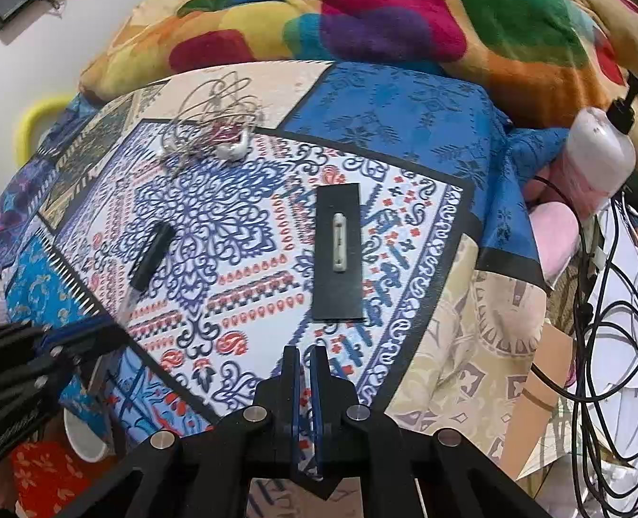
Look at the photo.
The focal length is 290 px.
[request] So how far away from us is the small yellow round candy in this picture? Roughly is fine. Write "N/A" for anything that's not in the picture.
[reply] N/A
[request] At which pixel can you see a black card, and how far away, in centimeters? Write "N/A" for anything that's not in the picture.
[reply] (338, 255), 14 centimetres
